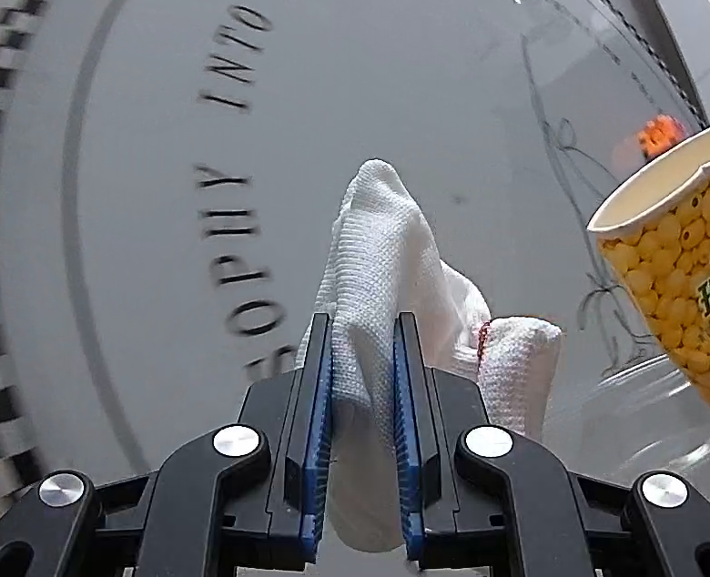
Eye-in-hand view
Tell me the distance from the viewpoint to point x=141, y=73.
9.5 inches.
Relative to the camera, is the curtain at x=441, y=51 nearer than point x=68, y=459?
Curtain not found.
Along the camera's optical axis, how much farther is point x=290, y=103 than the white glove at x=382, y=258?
6.3 inches.
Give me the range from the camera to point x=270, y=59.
11.2 inches.
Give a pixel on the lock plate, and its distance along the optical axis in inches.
Not visible.
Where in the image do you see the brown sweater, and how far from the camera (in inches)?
No brown sweater in view.
